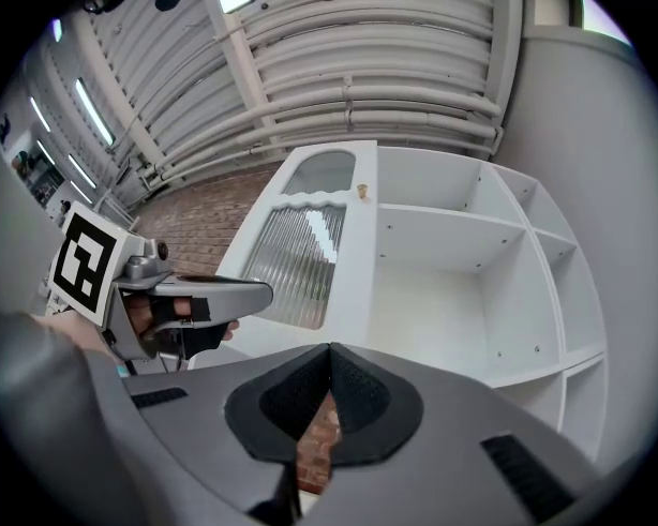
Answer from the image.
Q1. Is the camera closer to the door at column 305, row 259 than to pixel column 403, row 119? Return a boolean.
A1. True

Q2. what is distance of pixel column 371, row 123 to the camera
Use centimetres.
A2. 83.3cm from the camera.

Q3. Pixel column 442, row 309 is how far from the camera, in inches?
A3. About 16.6in.

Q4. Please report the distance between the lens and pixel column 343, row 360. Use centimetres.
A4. 8.8cm from the camera.

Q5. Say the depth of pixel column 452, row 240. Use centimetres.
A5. Depth: 34.9cm.

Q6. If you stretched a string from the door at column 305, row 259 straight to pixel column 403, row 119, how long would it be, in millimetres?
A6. About 1116mm apart.

